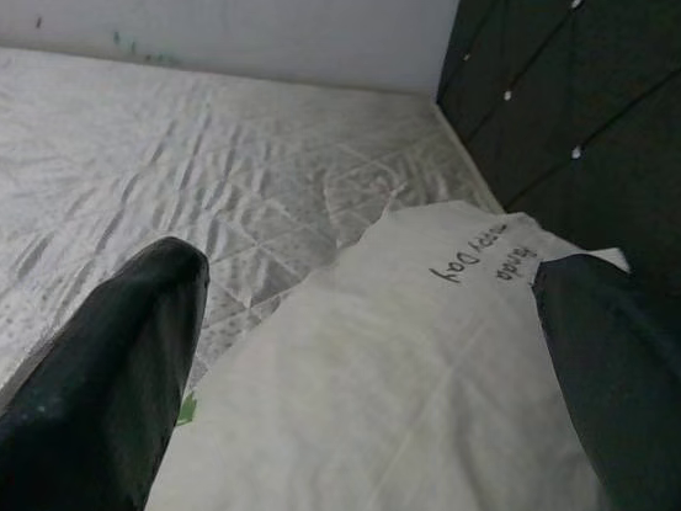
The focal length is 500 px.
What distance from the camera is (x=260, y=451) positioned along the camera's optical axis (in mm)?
325

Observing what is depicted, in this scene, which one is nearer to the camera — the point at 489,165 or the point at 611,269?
the point at 611,269

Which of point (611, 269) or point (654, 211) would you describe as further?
point (654, 211)

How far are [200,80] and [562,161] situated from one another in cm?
87.5

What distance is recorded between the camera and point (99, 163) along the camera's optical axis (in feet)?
2.802

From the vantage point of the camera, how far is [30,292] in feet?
1.964

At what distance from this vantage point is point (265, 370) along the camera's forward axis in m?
0.386

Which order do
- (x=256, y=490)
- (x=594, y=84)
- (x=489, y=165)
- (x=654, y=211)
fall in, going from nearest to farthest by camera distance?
1. (x=256, y=490)
2. (x=654, y=211)
3. (x=594, y=84)
4. (x=489, y=165)

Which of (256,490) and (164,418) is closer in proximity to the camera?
(164,418)

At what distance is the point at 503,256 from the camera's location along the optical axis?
19.91 inches

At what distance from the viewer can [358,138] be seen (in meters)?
1.077

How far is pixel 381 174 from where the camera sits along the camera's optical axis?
96.4 centimetres

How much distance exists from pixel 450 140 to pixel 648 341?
1107 millimetres

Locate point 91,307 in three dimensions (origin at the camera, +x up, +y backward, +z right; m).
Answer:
(-0.007, -0.071, -0.035)

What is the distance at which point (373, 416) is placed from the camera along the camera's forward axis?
33.8cm

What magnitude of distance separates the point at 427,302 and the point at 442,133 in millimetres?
811

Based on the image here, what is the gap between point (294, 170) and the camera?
932mm

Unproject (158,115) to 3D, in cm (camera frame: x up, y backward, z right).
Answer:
(29.4, -103.7, -38.2)

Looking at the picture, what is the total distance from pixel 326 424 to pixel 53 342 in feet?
0.946

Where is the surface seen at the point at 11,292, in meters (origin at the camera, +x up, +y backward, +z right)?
(-0.044, -0.594, -0.395)

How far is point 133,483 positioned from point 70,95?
3.895 feet

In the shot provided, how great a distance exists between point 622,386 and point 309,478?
0.264m

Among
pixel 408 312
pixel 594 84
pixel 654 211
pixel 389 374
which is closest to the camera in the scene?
pixel 389 374
